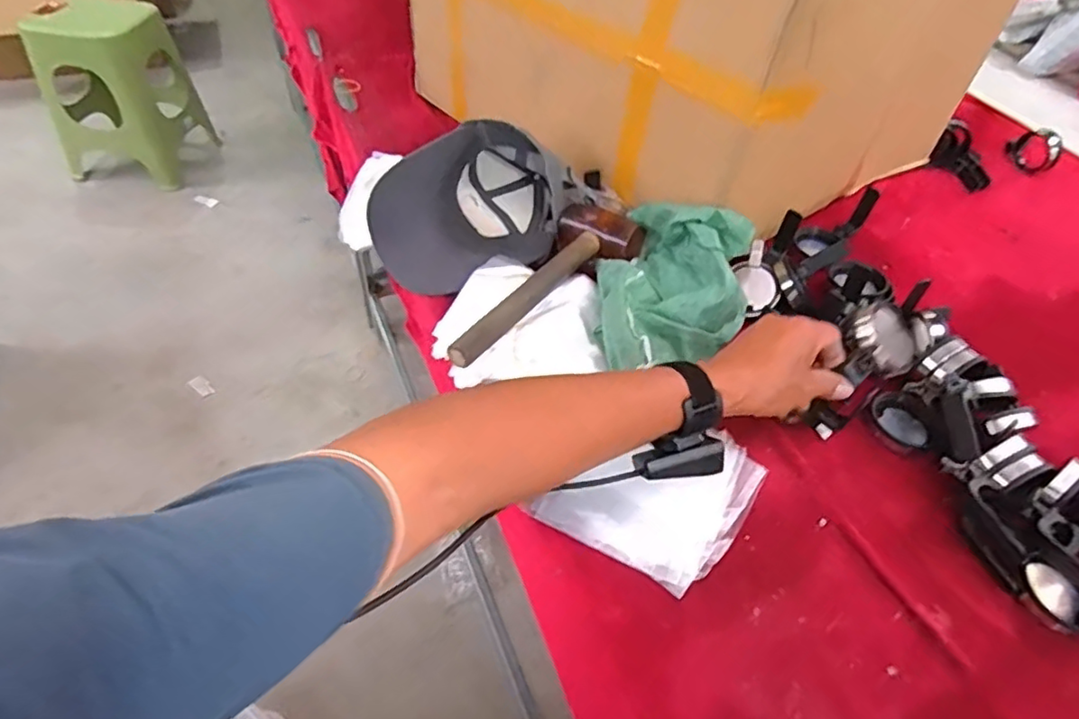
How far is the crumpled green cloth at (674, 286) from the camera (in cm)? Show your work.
Endpoints: (674, 203), (674, 361)
Actual size: about 16.8 cm
Size in the image = 361 - 203 = 158 px
Focal length: about 600 px
Depth = focal length * actual size / size in the image = 600 * 16.8 / 158 = 63.8 cm
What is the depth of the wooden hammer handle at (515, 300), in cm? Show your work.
Endpoints: (450, 362), (597, 237)
Actual size: about 20.5 cm
Size in the image = sqrt((597 - 450)^2 + (362 - 237)^2) = 193 px
Depth = focal length * actual size / size in the image = 600 * 20.5 / 193 = 63.7 cm
